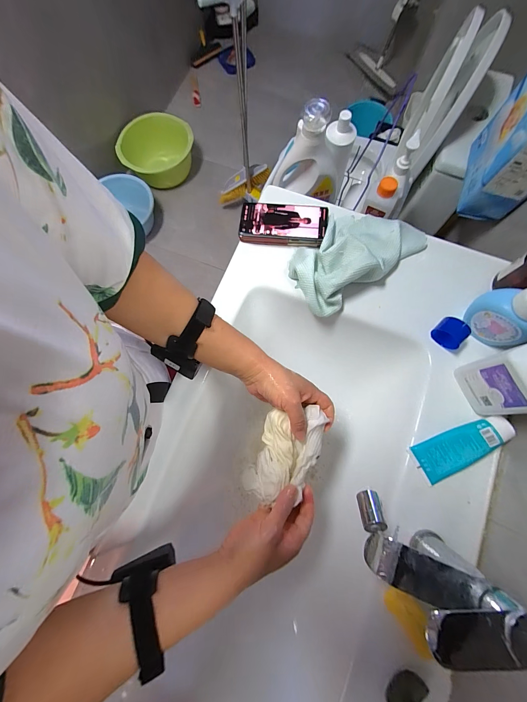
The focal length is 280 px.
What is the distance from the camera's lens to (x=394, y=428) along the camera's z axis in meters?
0.51

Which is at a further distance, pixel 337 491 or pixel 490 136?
pixel 490 136

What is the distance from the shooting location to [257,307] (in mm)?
528

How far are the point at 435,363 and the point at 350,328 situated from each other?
151 mm

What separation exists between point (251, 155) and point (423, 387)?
4.841 ft

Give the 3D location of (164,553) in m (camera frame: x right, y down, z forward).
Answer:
(-0.124, 0.255, 0.348)

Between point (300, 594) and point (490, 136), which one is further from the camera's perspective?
point (490, 136)

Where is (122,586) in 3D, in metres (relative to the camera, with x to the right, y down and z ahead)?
(-0.150, 0.250, 0.293)

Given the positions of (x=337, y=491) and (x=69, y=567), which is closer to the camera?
(x=69, y=567)

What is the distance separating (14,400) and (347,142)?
0.83 m

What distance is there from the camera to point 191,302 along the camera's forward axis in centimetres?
32.9

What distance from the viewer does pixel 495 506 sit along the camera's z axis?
407mm

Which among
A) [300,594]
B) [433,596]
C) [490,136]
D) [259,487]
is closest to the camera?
[433,596]

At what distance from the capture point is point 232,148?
169.8 cm

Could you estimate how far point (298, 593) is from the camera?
450mm

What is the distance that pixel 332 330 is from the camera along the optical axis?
1.709ft

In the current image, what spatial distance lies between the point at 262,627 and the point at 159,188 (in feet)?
5.88

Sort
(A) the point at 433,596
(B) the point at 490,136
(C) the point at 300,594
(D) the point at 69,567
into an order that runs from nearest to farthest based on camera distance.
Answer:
(D) the point at 69,567, (A) the point at 433,596, (C) the point at 300,594, (B) the point at 490,136

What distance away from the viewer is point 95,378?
173 mm

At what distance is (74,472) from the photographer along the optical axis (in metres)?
0.17

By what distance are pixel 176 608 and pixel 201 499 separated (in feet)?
0.76

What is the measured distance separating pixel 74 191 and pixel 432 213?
98.5 cm

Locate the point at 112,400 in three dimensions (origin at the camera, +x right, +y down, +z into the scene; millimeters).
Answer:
(-103, 34, 188)
